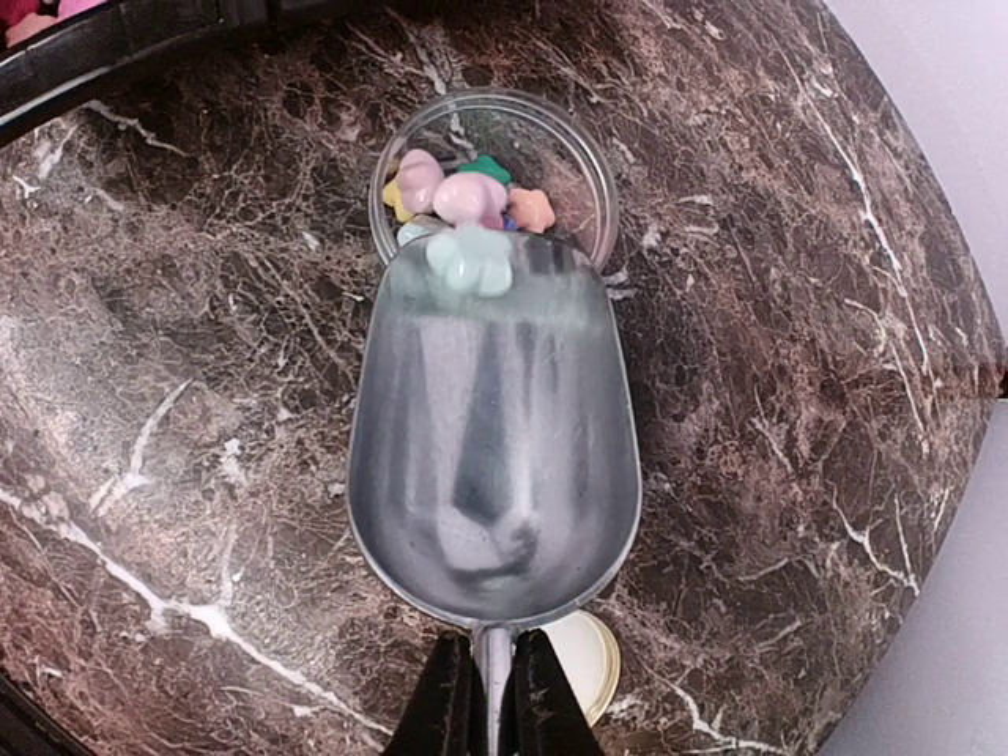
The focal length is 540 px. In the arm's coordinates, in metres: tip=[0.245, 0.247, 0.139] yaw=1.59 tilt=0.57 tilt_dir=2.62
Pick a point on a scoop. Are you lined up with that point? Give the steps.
Scoop: pixel (495, 479)
Spot straight below the gripper: (491, 652)
Offset right in the image ≈ 0.008 m
Offset up in the image ≈ 0.031 m
Image right, in the arm's axes = (cos(yaw), sin(yaw)) = (cos(1.59), sin(1.59)) = (-0.019, 1.000)
Image up, in the arm's axes = (-sin(yaw), cos(yaw)) = (-1.000, -0.019)
Move = offset right · image right + offset up · image up = 0.008 · (-0.019, 1.000) + 0.031 · (-1.000, -0.019) = (-0.031, 0.007) m
Goal = tip + move = (0.245, 0.247) + (-0.031, 0.007) = (0.214, 0.254) m
Length of the move = √((-0.031)² + 0.007²) = 0.032 m
Lined up (within 0.02 m)? 0.032 ≥ 0.02, so no
